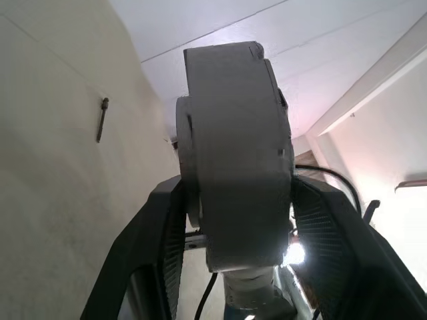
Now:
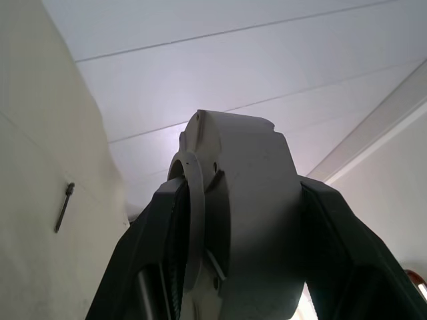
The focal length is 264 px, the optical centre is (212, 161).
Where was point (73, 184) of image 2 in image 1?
[107, 99]
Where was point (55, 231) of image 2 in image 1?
[97, 141]
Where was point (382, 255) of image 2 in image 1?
on the gripper
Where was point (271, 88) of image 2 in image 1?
out of view
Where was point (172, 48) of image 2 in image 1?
out of view
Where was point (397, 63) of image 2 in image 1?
out of view
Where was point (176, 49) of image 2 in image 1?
out of view
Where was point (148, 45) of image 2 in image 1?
out of view
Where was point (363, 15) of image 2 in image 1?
out of view
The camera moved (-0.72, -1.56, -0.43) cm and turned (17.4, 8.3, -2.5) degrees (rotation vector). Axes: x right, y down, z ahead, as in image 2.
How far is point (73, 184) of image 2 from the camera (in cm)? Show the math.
Match in image 1: (107, 99)
Lens distortion: small
Without the rotation = (107, 99) rotated by (-17.4, -8.3, 2.5) degrees = (64, 173)
Disparity in y = 173 − 184 = -11 px
Pixels from centre = 173 − 161 = 12 px
Depth = (focal length × move down − pixels from centre × move ahead) / disparity = (264 × (-1.56) − 12 × (-0.43)) / (-11) = (-411.84 − (-5.16)) / (-11) = -406.68 / (-11) = 37.0 cm
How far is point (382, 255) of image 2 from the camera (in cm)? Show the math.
Match in image 1: it moves with the camera, so can't triangulate
Depth ≈ 6.2 cm
